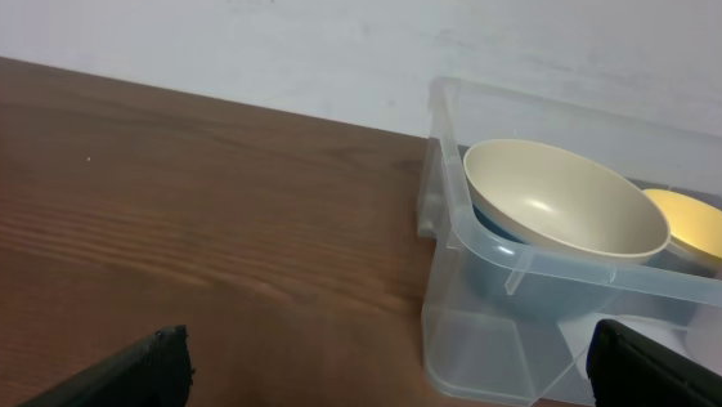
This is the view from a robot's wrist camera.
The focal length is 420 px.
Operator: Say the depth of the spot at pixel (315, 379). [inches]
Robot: approx. 10.7 inches
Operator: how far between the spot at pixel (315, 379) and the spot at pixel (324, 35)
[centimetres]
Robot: approx. 43.0 centimetres
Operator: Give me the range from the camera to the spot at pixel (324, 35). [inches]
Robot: approx. 21.4 inches
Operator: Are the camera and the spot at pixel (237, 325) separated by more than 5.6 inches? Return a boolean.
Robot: true
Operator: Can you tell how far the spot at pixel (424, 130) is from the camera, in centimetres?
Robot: approx. 60.9 centimetres
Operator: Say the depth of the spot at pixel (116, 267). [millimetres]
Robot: approx. 321 millimetres
